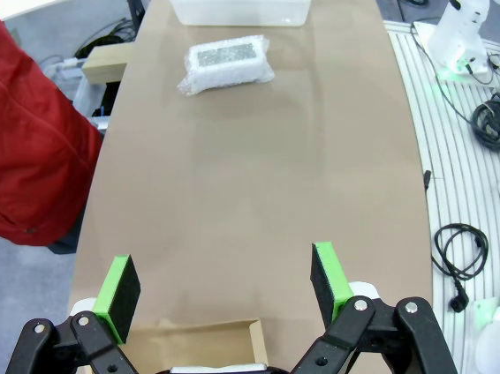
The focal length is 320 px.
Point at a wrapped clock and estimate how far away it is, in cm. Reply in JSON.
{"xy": [228, 64], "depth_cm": 56.8}
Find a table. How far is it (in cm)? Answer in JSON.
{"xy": [270, 198], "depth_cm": 51.2}
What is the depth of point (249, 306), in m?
0.446
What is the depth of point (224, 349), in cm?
42.4
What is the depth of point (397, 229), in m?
0.463
